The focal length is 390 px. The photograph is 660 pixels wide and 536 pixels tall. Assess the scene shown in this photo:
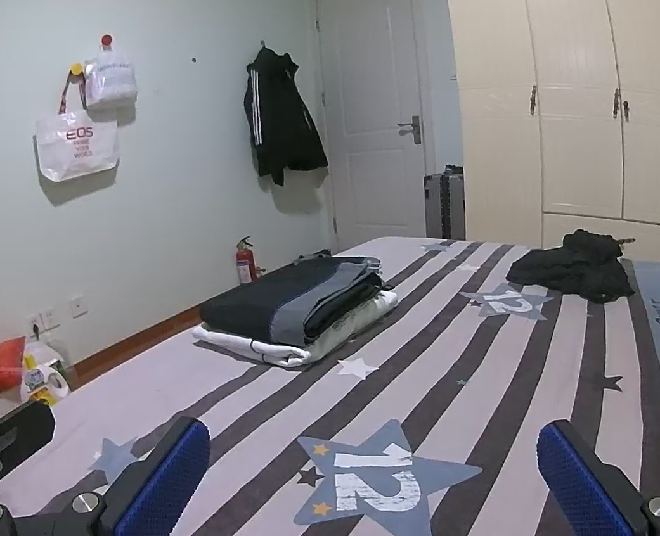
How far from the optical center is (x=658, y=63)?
1081 mm

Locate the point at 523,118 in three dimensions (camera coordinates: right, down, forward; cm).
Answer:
(86.3, -71.2, 156.2)

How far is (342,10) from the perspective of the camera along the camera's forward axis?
2475mm

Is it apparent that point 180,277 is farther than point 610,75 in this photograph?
Yes

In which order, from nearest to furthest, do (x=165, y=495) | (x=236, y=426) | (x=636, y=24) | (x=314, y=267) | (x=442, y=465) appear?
(x=165, y=495) < (x=442, y=465) < (x=236, y=426) < (x=314, y=267) < (x=636, y=24)

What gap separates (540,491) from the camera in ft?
0.999

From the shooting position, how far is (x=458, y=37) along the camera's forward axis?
1619 millimetres

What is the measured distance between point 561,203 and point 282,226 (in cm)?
180.8

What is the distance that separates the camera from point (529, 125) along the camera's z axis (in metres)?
1.552

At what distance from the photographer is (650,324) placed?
22.92 inches

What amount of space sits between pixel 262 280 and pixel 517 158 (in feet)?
4.597

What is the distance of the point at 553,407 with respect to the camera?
16.92 inches

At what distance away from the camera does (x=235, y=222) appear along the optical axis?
241.1 centimetres

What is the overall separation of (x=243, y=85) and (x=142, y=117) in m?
0.757

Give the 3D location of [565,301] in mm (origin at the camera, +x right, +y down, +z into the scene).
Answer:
(510, 63, 745)

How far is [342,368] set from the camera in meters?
0.608

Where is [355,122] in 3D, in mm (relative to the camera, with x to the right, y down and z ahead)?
(167, -1045, 2682)

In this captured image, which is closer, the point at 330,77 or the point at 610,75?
the point at 610,75

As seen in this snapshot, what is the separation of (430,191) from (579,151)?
0.839 metres

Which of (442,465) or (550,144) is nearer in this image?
(442,465)

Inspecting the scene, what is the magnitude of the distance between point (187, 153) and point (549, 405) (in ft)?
7.060

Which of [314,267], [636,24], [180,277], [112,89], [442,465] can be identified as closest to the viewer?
[442,465]

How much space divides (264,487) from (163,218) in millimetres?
1900
